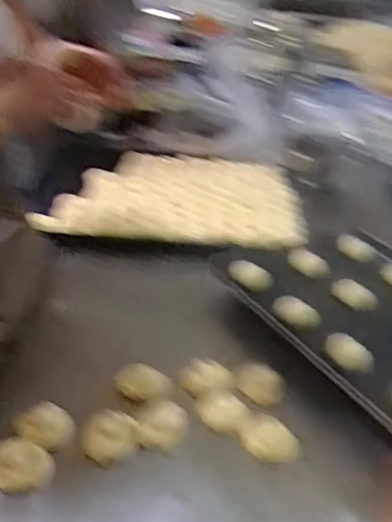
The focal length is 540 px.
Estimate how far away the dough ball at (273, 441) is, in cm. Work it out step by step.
Edge pixels: (239, 439), (297, 439)
Actual span: about 7.7 cm
Apparent span = 297 - 239 = 58 px
Distance = focal length * actual span / apparent span = 540 * 7.7 / 58 = 71.7 cm
